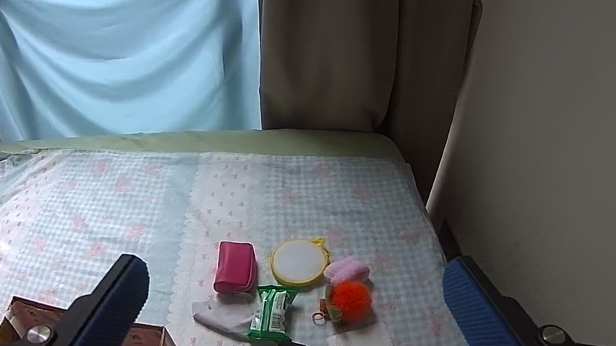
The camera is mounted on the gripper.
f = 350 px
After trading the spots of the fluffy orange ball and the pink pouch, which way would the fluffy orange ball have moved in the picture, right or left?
left
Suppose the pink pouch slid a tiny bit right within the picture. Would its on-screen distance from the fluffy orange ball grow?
no
